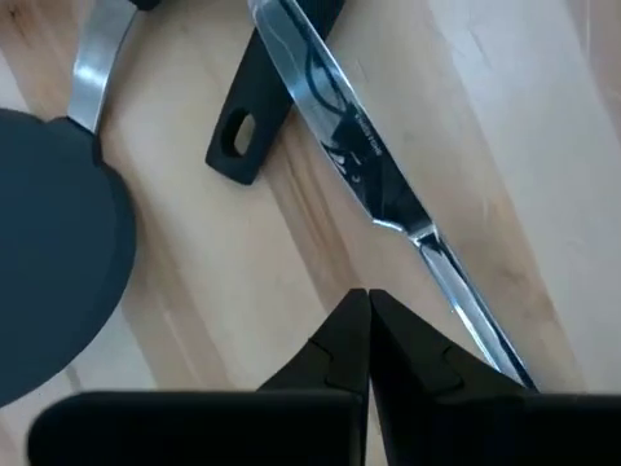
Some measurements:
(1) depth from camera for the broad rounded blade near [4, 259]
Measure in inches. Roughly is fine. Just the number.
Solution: 6
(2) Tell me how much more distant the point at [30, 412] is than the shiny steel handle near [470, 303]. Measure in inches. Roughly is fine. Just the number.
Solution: 2
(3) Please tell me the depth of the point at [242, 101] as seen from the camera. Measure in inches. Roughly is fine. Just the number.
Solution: 6
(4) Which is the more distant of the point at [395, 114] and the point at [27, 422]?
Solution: point at [27, 422]
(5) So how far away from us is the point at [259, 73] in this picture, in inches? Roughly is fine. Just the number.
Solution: 6
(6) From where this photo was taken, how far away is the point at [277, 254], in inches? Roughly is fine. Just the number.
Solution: 7
